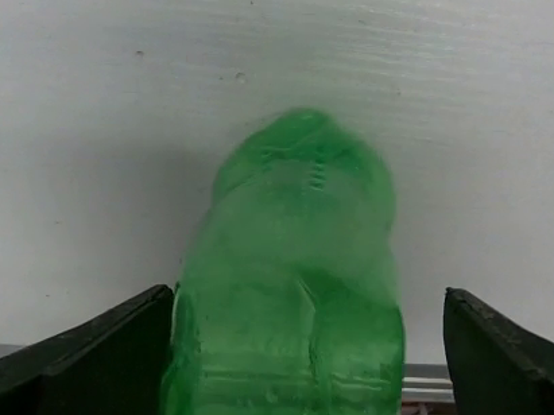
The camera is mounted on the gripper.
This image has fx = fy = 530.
(1) How big is the depth gap between the point at column 139, row 183 and the point at column 359, row 6?
(1) 0.051 meters
(2) 0.072 meters
(3) 0.025 meters
(4) 0.036 meters
Solution: (4)
(2) Looking at this photo, is the point at column 543, row 245 farther from the camera than the point at column 89, row 38?
(1) No
(2) Yes
Solution: (2)
(3) the depth at the point at column 183, row 99?
(1) 0.071 meters
(2) 0.043 meters
(3) 0.117 meters
(4) 0.192 meters
Solution: (4)
